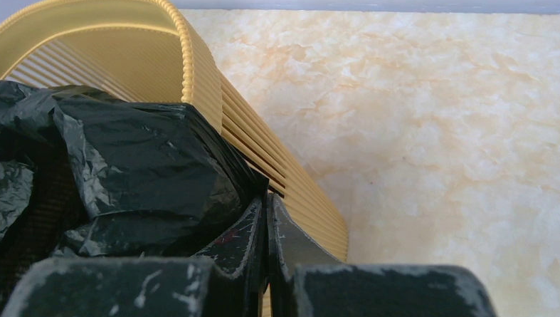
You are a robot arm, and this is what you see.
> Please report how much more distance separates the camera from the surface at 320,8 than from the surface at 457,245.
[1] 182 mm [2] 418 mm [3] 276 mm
1
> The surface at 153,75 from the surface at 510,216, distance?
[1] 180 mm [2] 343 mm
2
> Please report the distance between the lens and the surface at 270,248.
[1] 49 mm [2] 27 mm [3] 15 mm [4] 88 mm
4
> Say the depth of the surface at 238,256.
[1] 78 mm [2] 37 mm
1
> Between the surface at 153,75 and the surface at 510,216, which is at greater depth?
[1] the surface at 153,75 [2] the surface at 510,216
2
